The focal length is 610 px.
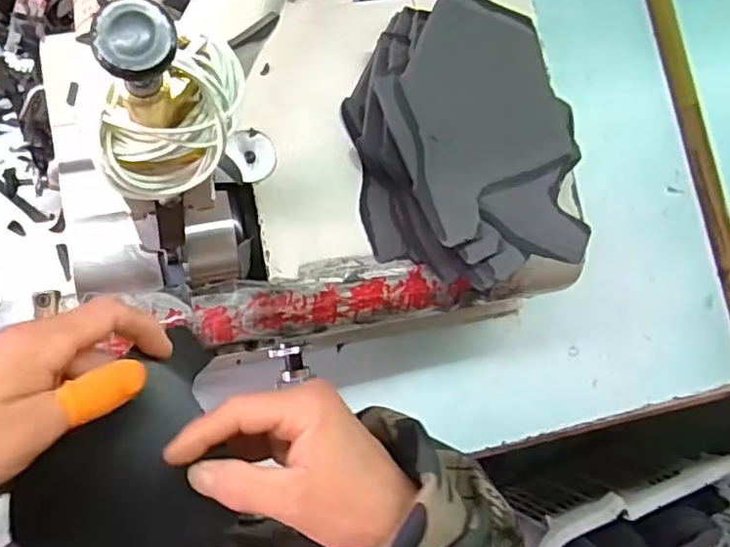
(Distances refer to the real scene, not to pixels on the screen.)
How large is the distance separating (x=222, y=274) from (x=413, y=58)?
0.592 ft

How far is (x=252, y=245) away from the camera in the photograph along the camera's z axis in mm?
387

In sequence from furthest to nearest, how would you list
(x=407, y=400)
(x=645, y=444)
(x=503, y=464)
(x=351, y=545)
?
(x=645, y=444) → (x=503, y=464) → (x=407, y=400) → (x=351, y=545)

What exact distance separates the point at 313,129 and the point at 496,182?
0.122m

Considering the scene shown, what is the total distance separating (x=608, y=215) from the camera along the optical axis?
0.610 meters

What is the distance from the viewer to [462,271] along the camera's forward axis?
395 millimetres

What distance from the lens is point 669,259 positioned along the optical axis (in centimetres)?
61.8

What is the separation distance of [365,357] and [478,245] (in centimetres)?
19.2

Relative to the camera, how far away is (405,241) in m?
0.406

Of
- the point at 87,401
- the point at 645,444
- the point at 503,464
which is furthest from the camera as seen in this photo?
the point at 645,444

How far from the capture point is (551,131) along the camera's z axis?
402 millimetres

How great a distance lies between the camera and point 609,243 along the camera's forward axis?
2.005 ft

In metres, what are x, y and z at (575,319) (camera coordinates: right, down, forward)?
(0.189, 0.042, 0.591)

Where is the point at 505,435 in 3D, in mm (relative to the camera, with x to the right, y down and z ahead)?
(122, 142, 567)

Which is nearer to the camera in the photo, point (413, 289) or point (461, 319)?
point (413, 289)

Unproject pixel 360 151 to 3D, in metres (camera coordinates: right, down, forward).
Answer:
(-0.004, -0.080, 0.400)

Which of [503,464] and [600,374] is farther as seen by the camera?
[503,464]

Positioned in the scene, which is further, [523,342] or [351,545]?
[523,342]

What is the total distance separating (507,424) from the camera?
0.572 m

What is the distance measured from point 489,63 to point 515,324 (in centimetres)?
26.0

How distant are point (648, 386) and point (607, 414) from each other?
5.0 cm

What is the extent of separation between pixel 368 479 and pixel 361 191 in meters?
0.186

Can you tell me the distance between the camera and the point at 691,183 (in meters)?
0.634
